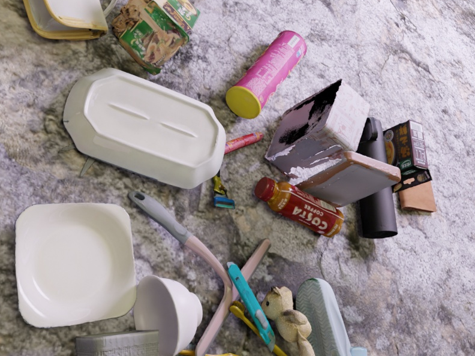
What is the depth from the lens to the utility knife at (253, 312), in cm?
86.5
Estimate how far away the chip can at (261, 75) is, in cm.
105.8
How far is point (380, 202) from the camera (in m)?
1.08
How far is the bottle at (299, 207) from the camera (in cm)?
99.8
